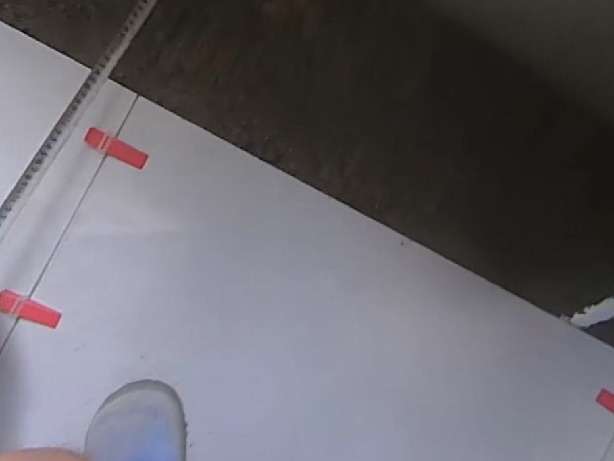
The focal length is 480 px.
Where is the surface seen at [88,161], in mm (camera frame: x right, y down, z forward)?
(-267, -84, 591)

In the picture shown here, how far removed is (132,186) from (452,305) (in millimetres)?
439

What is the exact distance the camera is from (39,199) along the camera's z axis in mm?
588

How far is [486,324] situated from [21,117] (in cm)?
65.1

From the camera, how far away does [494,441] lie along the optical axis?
66.0 centimetres

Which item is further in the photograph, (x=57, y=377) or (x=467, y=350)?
(x=467, y=350)

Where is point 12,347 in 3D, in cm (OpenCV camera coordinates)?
(-35.7, 14.1, 58.9)

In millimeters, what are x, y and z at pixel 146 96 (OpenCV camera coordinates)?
(-198, -165, 597)

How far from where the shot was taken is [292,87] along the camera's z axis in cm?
60.6

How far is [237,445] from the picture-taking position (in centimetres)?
61.4

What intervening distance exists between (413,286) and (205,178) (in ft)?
0.986

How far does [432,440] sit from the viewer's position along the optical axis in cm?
64.4

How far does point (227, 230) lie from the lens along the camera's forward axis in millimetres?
617

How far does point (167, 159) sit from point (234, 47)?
16.4cm

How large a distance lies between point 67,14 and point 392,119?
427 millimetres

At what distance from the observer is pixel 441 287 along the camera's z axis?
61.9 cm

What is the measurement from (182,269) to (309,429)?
0.263 meters

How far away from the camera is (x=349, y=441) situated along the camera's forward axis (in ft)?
2.017

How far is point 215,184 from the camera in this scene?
0.608 m
